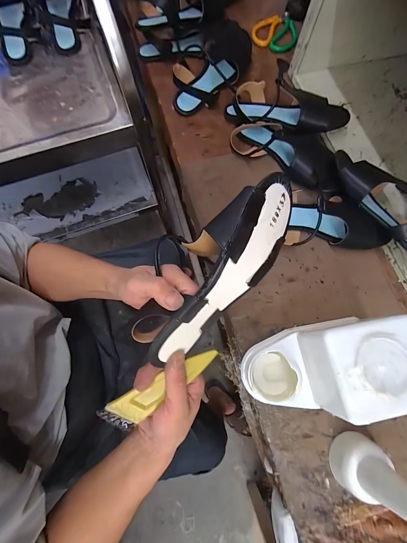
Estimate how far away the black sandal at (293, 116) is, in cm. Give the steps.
Endpoints: (224, 113), (349, 113)
Physical size ~ 24.2 cm
Apparent size = 349 - 224 = 125 px
Focal length ~ 240 px
Depth = focal length * physical size / apparent size = 240 * 24.2 / 125 = 46.5 cm
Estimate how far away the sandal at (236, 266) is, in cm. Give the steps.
Endpoints: (291, 207), (148, 355)
Physical size ~ 23.1 cm
Apparent size = sqrt((291 - 148)**2 + (355 - 207)**2) = 206 px
Depth = focal length * physical size / apparent size = 240 * 23.1 / 206 = 26.9 cm
